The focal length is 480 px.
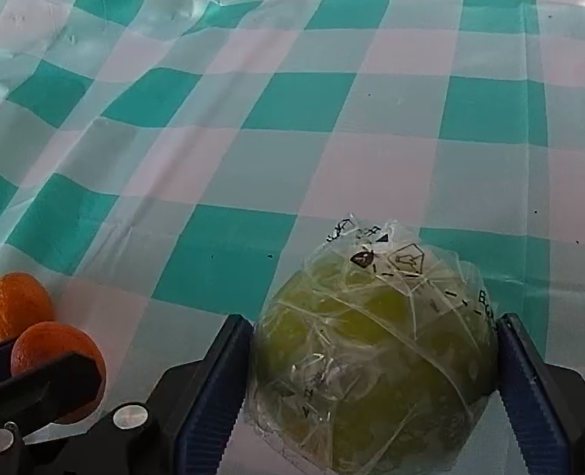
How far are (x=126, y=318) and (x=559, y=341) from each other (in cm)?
18.6

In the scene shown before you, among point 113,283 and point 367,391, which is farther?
point 113,283

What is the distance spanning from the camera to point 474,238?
0.19 m

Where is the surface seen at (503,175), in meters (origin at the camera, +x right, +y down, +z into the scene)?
(0.098, -0.028, 0.205)

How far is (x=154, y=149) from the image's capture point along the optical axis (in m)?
0.28

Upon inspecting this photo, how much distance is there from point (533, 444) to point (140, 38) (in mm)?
408

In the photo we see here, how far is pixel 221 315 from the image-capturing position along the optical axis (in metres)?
0.20

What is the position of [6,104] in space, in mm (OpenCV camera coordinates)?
(-231, -98, 320)

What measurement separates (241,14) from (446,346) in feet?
1.15

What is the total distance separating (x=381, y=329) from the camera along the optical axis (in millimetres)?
92

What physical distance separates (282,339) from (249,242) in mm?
122

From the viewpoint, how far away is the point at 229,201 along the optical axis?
9.51 inches

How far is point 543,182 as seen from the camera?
197mm

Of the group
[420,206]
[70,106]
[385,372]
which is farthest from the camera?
[70,106]

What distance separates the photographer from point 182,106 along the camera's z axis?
307 millimetres

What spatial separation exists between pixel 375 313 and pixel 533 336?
0.10 metres

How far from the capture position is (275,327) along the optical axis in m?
0.11

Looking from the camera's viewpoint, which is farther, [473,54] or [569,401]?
[473,54]

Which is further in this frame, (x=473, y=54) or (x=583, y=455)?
(x=473, y=54)

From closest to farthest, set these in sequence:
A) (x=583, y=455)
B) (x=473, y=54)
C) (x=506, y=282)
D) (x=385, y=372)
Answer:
(x=583, y=455), (x=385, y=372), (x=506, y=282), (x=473, y=54)

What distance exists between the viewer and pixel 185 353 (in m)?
0.20

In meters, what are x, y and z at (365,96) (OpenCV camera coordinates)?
(0.041, -0.081, 0.265)

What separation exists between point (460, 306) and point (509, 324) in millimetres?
19
